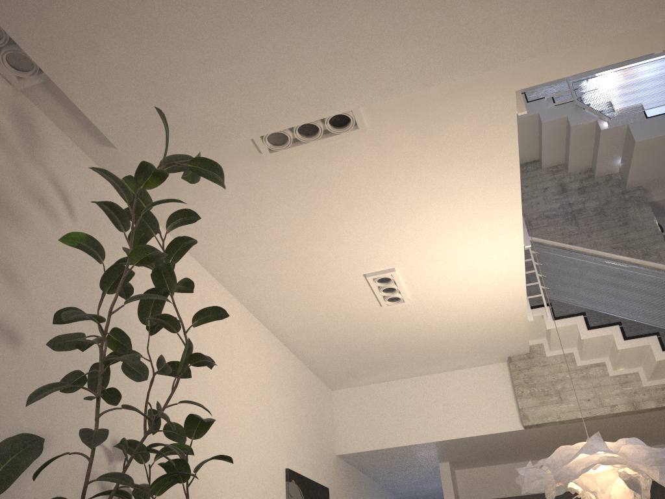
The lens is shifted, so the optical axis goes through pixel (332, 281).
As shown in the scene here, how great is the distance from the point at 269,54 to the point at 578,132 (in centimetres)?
540

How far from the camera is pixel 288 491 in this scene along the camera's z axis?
531 cm

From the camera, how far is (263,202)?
3.95 metres

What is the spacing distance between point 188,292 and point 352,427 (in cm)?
456

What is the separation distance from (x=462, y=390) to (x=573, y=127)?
344 centimetres

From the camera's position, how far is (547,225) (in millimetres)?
7397

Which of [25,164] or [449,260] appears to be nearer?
[25,164]

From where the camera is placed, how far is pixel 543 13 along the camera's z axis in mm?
2657

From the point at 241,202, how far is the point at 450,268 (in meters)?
1.94

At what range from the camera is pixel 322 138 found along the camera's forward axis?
3.41 m

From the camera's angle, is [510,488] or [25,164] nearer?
[25,164]

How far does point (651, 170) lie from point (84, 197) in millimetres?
6498

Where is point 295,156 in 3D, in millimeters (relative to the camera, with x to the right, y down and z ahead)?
(-232, -772, 3576)

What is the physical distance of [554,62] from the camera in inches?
121

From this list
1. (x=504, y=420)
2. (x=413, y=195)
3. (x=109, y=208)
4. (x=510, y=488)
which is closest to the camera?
(x=109, y=208)

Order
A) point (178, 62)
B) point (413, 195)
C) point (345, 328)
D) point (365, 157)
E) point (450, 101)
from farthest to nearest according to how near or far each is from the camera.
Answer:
point (345, 328)
point (413, 195)
point (365, 157)
point (450, 101)
point (178, 62)

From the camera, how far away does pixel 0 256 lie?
2.66 meters

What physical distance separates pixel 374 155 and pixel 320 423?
13.1 feet

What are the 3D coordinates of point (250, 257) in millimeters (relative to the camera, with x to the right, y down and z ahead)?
(-645, -186, 4553)

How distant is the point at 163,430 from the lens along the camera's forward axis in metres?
2.60

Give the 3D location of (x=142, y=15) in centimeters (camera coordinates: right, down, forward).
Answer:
(-84, -117, 254)

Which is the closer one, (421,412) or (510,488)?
(421,412)

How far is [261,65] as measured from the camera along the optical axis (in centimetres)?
281
